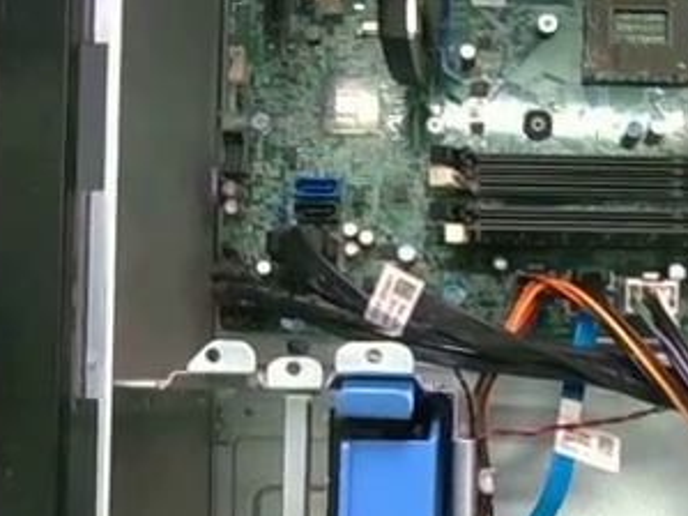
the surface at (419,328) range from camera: 27.9 cm
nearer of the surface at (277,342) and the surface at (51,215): The surface at (51,215)
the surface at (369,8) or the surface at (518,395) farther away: The surface at (369,8)
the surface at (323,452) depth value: 21.3 cm
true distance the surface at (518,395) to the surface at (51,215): 16.1 cm
